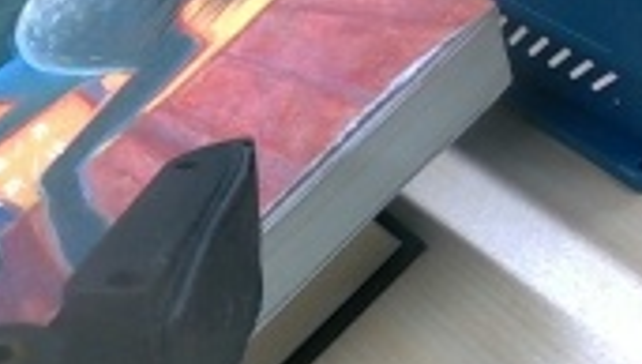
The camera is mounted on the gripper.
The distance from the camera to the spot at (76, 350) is 0.07 meters.
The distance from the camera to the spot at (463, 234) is 0.19 meters.
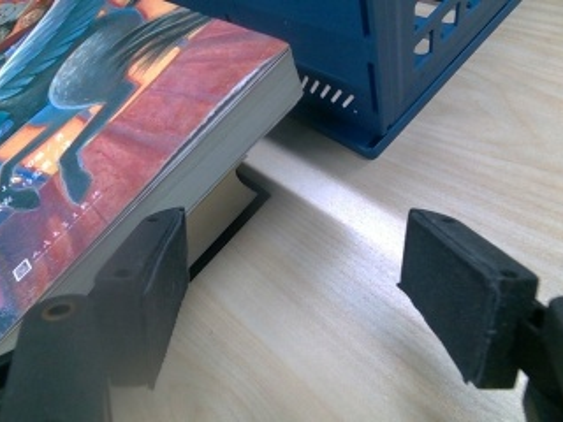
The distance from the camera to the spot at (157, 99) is 0.12 meters.
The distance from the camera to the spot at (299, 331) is 0.14 meters.
